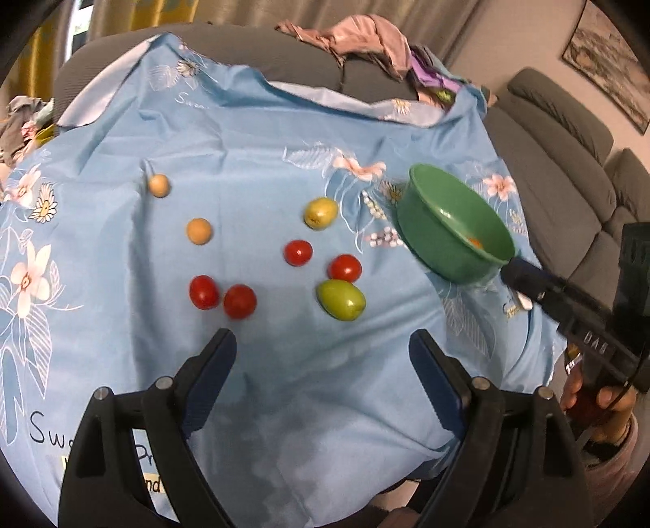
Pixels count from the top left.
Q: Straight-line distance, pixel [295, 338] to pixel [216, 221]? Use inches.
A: 6.0
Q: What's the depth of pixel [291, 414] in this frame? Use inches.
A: 6.0
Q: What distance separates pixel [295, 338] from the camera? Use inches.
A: 7.9
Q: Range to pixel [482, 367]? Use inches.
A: 9.4
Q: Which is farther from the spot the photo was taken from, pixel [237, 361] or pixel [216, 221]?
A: pixel [216, 221]
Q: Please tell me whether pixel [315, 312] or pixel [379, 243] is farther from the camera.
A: pixel [379, 243]
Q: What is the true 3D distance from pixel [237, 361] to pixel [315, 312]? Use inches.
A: 3.3
